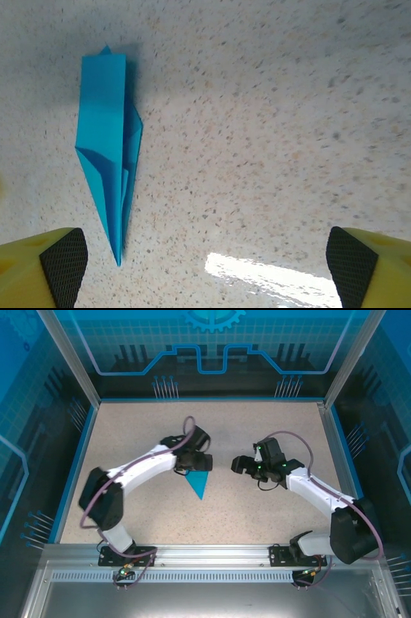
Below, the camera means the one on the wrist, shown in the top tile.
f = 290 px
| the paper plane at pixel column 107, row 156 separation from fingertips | 18.7cm. |
